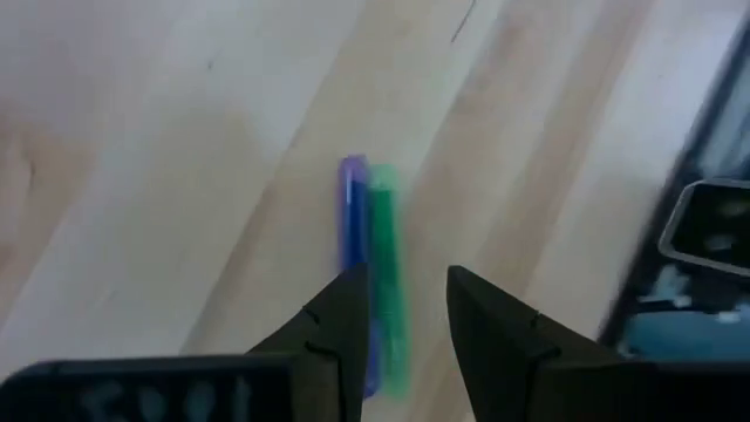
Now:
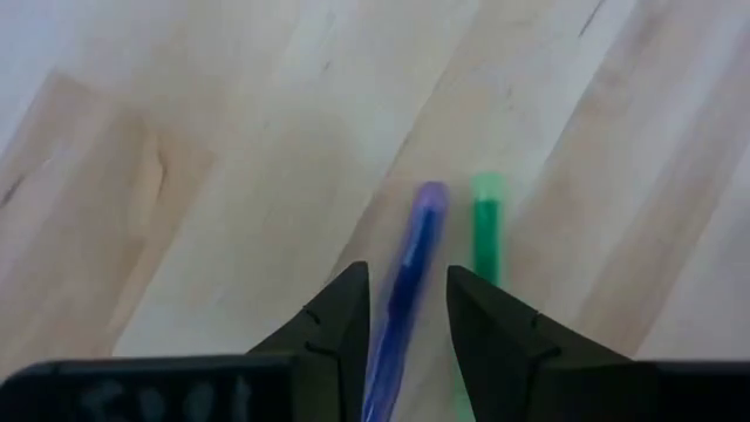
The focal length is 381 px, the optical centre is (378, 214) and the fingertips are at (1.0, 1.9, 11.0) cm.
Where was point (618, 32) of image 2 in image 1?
[483, 40]
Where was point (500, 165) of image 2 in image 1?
[384, 157]
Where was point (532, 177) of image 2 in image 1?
[415, 167]
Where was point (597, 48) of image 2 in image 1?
[466, 54]
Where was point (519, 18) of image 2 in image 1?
[397, 23]
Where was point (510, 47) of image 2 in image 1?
[390, 49]
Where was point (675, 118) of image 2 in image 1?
[533, 116]
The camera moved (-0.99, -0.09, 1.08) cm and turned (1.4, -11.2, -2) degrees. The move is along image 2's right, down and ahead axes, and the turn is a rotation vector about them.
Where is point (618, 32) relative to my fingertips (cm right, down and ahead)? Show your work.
In image 1: (483, 40)
Lens distortion: small
Corrected for the turn = (483, 40) rotated by (-1.4, 11.2, 2) degrees = (574, 43)
Shift in x = 574 - 618 = -44 px
Pixels from centre = 574 - 378 = 196 px
Depth = (focal length × move right - pixels from centre × move ahead) / shift = (381 × (-0.99) - 196 × 1.08) / (-44) = (-377.19 - 211.68) / (-44) = -588.87 / (-44) = 13.4 cm
Right of the camera ≈ 8.6 cm
Down from the camera ≈ -6.5 cm
Offset = (right, down, depth) - fingertips = (8.6, -6.5, 13.4) - (1.0, 1.9, 11.0) = (7.6, -8.4, 2.4) cm
If I closed now, would that point be between the fingertips? no
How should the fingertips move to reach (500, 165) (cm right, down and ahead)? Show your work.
In image 1: (384, 157)
Lens distortion: small
Corrected for the turn = (384, 157) rotated by (-1.4, 11.2, 2) degrees = (461, 167)
Shift in x = 461 - 500 = -39 px
Pixels from centre = 461 - 378 = 83 px
Depth = (focal length × move right - pixels from centre × move ahead) / shift = (381 × (-0.99) - 83 × 1.08) / (-39) = (-377.19 - 89.64) / (-39) = -466.83 / (-39) = 12.0 cm
Right of the camera = (x - centre x) × depth / focal length = (500 - 378) × 12.0 / 381 = 3.8 cm
Down from the camera = (y - centre y) × depth / focal length = (165 - 214) × 12.0 / 381 = -1.5 cm
Offset = (right, down, depth) - fingertips = (3.8, -1.5, 12.0) - (1.0, 1.9, 11.0) = (2.8, -3.4, 1.0) cm
If I closed now, would that point be between the fingertips? no
